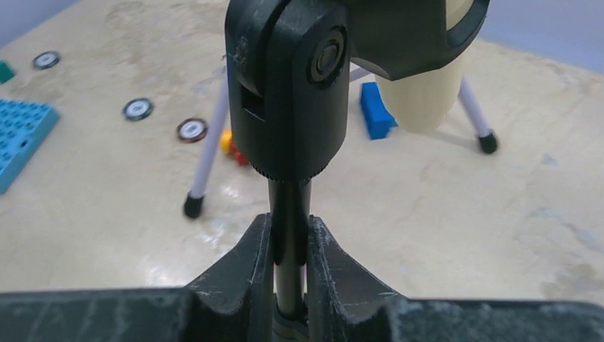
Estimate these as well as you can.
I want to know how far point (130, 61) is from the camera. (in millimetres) 567 millimetres
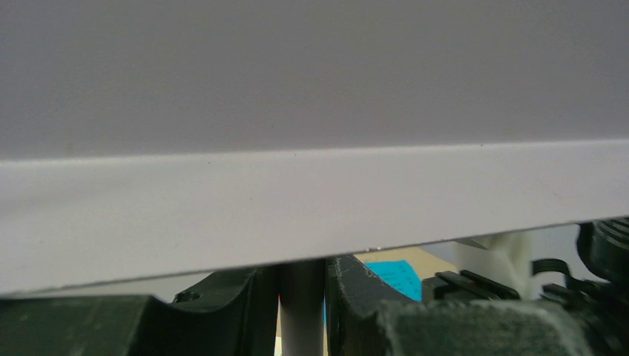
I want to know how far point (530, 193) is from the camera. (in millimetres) 79 millimetres
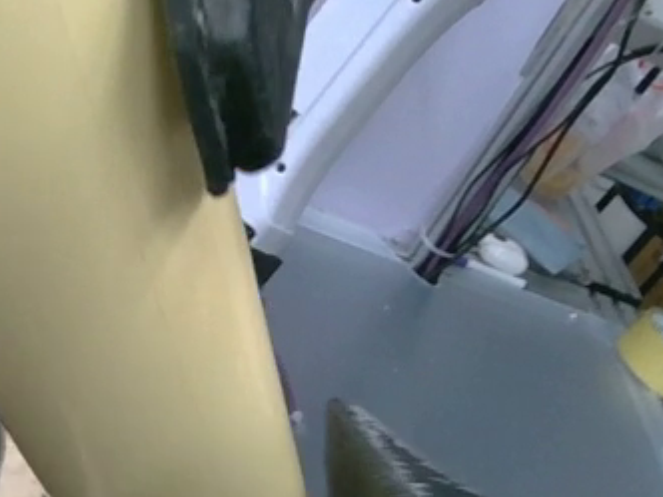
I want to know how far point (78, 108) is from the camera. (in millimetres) 62 millimetres
